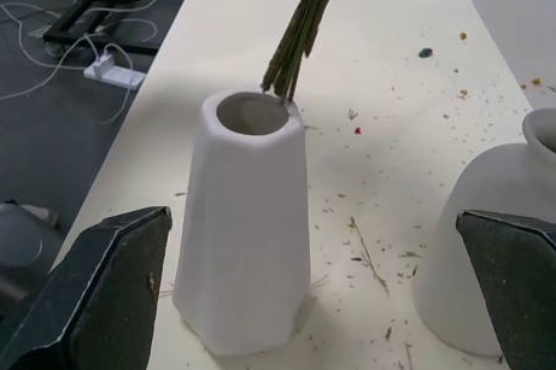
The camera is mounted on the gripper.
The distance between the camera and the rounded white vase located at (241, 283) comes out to 22 cm.
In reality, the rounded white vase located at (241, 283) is 6 cm wide.
